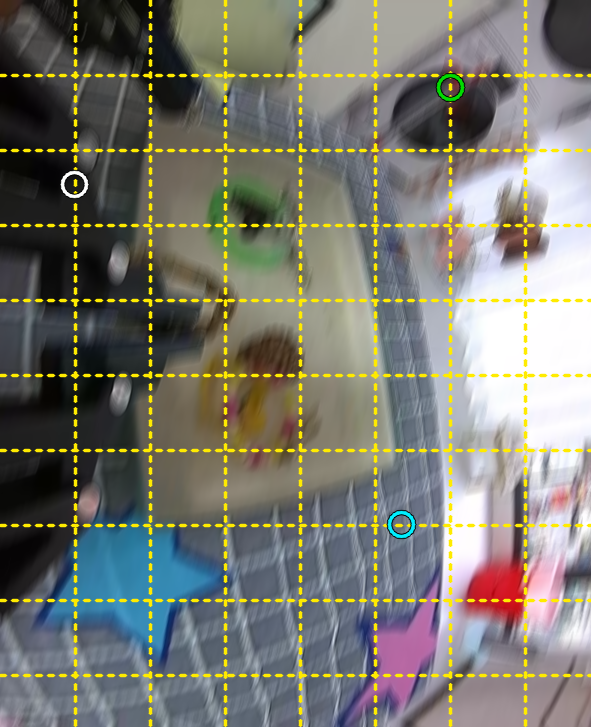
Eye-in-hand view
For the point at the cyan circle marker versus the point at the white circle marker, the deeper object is the point at the cyan circle marker.
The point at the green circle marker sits 0.844 m from the camera.
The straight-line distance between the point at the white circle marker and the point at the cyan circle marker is 0.367 m.
